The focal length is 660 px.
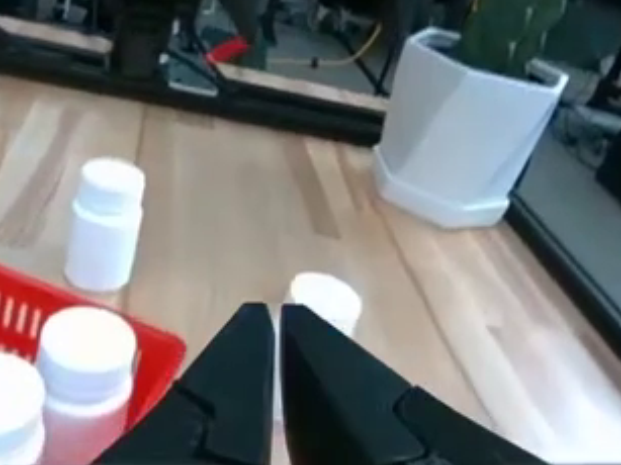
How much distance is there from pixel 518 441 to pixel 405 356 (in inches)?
3.07

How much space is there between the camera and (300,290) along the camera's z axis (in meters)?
0.319

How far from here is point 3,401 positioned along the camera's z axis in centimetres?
20.3

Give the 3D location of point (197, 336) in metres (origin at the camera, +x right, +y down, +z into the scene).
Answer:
(-0.066, 0.060, 0.374)

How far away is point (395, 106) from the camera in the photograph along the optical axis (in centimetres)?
59.8

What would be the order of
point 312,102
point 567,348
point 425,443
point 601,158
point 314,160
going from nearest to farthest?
point 425,443, point 567,348, point 314,160, point 312,102, point 601,158

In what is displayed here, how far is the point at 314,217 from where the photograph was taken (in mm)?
543

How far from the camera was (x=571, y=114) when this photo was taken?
4.088 meters

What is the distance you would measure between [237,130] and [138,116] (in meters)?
0.100

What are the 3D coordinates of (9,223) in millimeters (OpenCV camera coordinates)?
(-196, -6, 408)

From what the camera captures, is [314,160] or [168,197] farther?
[314,160]

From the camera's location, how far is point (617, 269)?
2.756 m

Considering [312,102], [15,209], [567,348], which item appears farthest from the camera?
[312,102]

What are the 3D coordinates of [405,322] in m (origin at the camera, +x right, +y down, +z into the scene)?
(0.062, 0.060, 0.452)

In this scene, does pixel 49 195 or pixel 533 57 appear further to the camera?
pixel 533 57

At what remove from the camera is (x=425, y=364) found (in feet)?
1.375

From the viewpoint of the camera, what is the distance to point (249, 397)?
72 millimetres

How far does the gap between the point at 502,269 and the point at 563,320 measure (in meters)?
0.062

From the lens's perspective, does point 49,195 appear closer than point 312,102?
Yes

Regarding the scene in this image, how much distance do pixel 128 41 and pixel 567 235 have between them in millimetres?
2613

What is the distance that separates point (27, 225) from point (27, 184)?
53 millimetres

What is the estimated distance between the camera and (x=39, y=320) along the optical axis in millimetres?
284

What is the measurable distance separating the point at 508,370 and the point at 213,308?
0.194 metres
